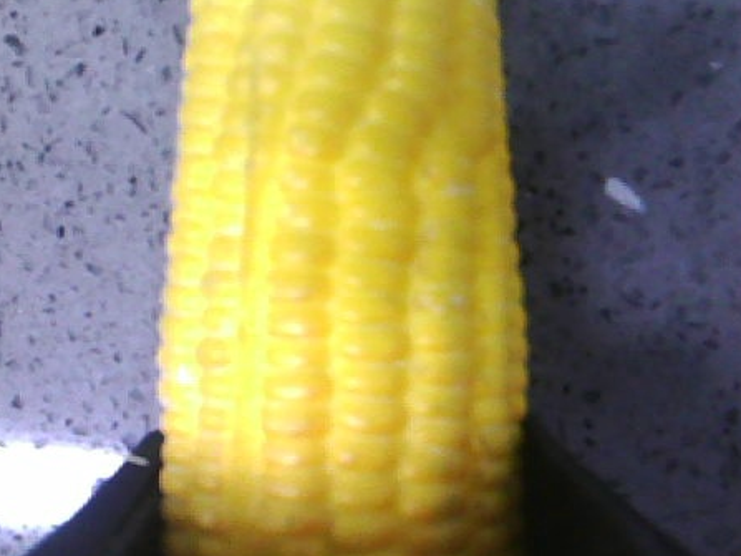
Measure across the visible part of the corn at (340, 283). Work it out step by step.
True size: about 4.5 cm
Edge pixels: (168, 283), (521, 283)
Apparent size = 521 - 168 = 353 px
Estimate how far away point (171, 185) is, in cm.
14.0
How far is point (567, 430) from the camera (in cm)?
13.3
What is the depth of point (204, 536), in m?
0.09
